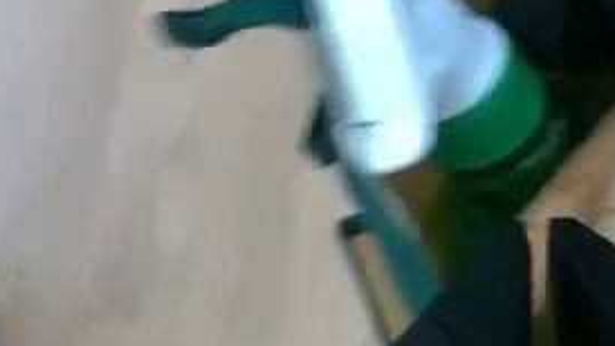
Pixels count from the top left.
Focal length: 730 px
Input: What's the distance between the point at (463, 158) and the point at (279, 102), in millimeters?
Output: As the crow flies, the point at (463, 158) to the point at (279, 102) is 191 mm.
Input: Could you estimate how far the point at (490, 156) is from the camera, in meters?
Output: The camera sees the point at (490, 156) at a depth of 0.125 m.
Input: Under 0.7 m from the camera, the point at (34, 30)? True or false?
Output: True
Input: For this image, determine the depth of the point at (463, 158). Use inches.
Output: The estimated depth of the point at (463, 158) from the camera is 5.0 in.
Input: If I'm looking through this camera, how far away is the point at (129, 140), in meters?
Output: The estimated depth of the point at (129, 140) from the camera is 0.337 m.
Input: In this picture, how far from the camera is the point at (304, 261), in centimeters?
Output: The distance from the camera to the point at (304, 261) is 28.4 cm.
